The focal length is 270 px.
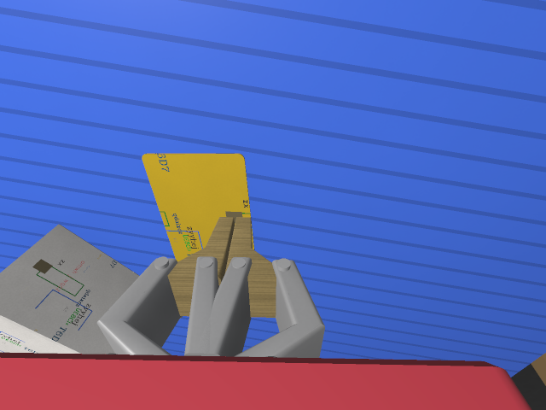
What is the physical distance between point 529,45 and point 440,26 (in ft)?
0.112

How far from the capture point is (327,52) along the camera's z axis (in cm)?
10.7

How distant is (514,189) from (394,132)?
6.9cm

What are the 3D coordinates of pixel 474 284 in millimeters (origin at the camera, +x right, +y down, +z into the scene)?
(127, 50, 170)

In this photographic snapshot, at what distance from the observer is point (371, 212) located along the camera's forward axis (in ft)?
0.482

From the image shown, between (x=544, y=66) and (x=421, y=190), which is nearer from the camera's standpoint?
(x=544, y=66)

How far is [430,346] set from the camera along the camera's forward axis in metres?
0.212

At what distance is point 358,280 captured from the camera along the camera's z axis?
17.8 centimetres

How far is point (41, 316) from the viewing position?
14.2 cm

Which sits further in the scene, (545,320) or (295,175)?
(545,320)

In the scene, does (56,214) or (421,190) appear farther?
(56,214)

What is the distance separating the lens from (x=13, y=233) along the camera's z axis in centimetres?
18.2

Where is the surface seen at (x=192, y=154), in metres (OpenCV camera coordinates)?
(-0.041, -0.026, 0.136)

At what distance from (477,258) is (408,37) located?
0.426ft

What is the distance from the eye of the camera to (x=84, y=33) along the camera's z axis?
0.111 metres

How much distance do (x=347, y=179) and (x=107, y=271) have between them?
16.3 cm

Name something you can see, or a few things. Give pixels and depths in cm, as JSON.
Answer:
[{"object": "card", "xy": [197, 195], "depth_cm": 15.0}, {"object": "box", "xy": [60, 296], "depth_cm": 15.2}]

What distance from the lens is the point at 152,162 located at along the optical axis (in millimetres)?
141
